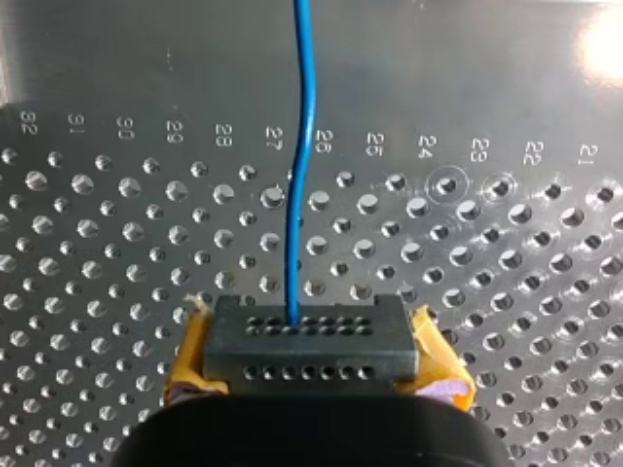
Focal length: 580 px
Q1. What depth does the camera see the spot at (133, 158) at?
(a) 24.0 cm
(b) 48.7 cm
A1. a

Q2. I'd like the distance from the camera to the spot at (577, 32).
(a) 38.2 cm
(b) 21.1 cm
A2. b

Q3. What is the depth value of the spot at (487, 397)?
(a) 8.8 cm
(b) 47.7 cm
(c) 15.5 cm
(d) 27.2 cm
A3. d

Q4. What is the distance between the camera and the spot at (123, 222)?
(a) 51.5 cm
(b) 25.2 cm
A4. b

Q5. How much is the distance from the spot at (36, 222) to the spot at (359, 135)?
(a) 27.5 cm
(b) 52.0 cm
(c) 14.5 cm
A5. c

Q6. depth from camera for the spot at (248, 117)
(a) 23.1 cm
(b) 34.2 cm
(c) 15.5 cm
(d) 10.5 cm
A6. a

